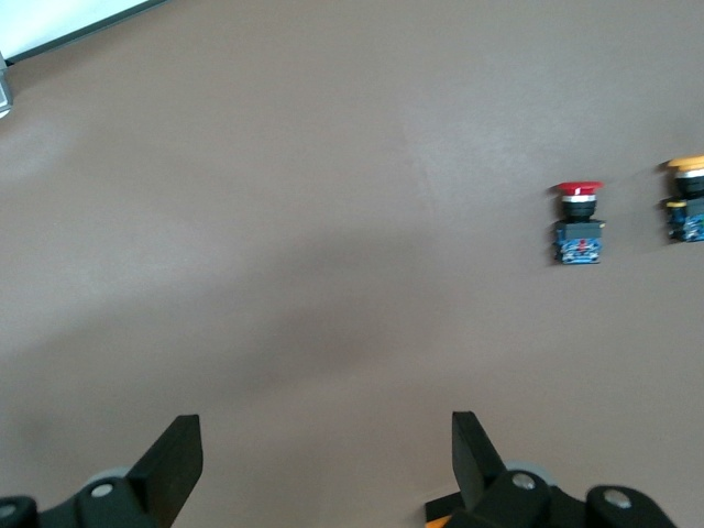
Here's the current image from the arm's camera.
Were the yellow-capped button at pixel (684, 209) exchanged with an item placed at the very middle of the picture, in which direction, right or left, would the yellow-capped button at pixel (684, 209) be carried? Left
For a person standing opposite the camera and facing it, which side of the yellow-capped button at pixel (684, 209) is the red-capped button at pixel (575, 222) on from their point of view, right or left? Right
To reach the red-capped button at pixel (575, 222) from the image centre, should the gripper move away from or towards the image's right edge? Towards
